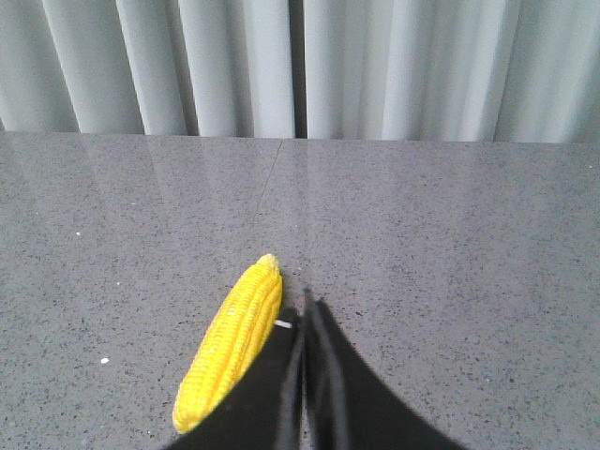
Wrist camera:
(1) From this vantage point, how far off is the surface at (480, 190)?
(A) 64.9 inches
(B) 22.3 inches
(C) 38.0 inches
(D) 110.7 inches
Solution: B
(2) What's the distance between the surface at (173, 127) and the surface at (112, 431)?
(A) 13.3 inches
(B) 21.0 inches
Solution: B
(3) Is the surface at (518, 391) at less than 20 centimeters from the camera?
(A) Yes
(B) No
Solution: B
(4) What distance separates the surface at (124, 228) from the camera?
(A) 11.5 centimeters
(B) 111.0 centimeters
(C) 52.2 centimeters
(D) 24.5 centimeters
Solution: C
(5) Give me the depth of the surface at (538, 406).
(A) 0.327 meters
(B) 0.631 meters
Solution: A
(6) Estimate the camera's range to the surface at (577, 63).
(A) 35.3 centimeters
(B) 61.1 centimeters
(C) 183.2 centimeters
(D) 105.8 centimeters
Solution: B
